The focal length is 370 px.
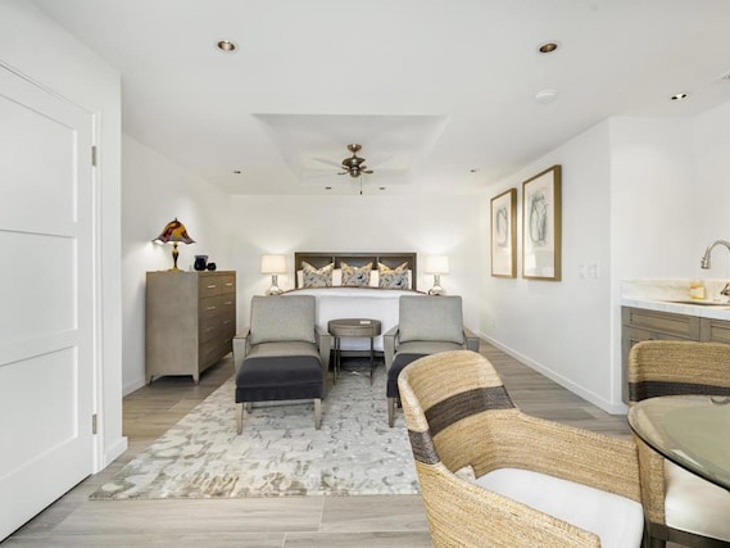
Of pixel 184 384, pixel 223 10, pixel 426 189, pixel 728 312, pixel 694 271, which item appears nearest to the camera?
pixel 223 10

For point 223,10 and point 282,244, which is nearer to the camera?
point 223,10

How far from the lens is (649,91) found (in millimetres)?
2556

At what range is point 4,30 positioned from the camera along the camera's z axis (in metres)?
1.64

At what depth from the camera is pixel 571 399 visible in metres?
3.28

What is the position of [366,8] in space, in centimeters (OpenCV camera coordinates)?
(1, -127, 175)

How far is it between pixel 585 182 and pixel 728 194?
972mm

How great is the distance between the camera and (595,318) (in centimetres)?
318

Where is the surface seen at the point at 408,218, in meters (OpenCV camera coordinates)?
(0.79, -0.99, 6.55)

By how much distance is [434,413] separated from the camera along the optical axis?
3.39ft

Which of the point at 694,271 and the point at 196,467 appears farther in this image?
the point at 694,271

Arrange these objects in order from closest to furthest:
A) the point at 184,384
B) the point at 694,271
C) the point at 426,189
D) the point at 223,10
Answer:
the point at 223,10, the point at 694,271, the point at 184,384, the point at 426,189

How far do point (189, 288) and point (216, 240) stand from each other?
2.24 metres

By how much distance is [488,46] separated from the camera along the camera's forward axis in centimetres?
204

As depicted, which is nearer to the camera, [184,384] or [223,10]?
[223,10]

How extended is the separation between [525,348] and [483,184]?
2.50 meters

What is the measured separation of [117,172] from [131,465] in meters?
1.79

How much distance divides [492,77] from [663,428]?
2.19 meters

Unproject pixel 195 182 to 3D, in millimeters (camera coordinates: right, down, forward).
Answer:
(-2300, -1240, 5047)

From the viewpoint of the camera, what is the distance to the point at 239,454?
2355 mm

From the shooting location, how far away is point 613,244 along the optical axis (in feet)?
9.87

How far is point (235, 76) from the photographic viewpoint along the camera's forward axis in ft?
7.87

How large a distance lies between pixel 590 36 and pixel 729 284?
2088mm
